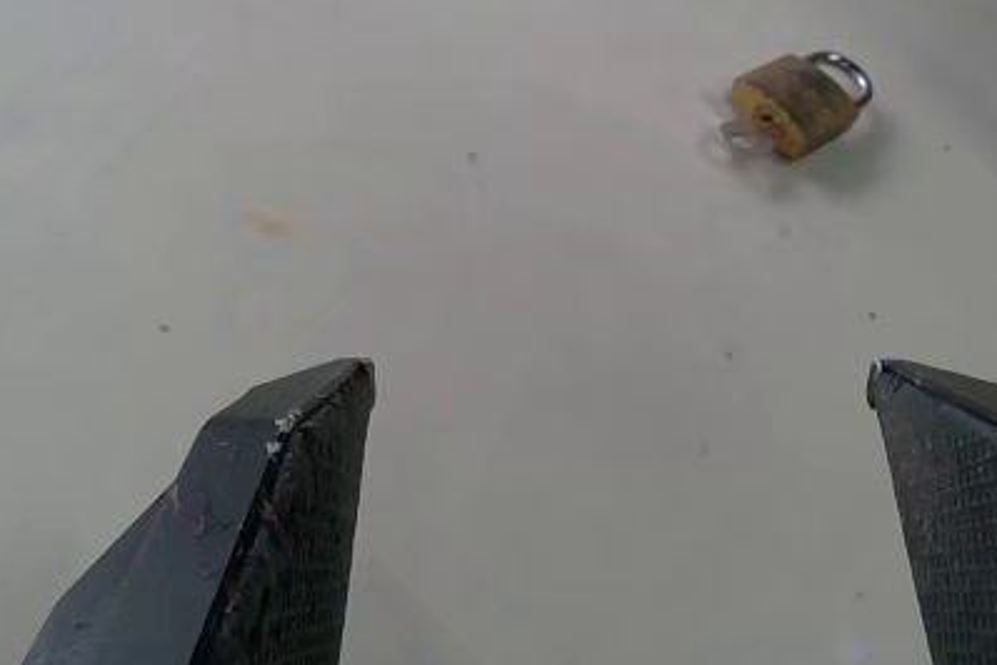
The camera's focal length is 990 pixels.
The real width of the brass padlock @ (790, 106) is roughly 0.022 metres.
